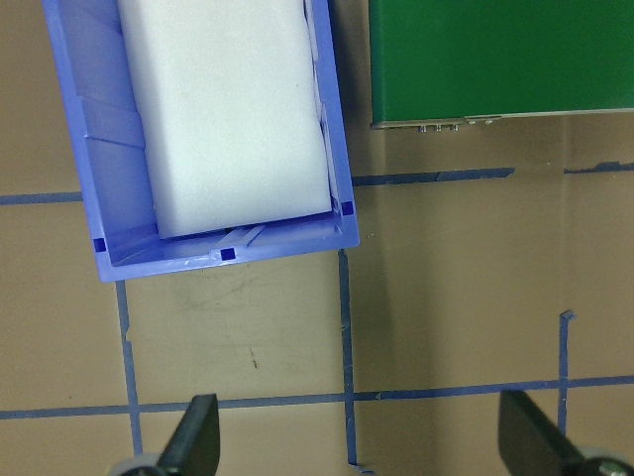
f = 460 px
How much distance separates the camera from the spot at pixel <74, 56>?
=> Approx. 34.4 centimeters
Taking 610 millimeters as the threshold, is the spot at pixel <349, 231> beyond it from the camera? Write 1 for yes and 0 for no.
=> 0
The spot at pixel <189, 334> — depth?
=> Approx. 50.7 centimeters
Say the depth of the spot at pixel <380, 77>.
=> Approx. 39.8 centimeters
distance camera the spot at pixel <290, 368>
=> Approx. 51.3 centimeters
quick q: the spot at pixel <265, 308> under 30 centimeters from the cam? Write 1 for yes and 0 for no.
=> 0
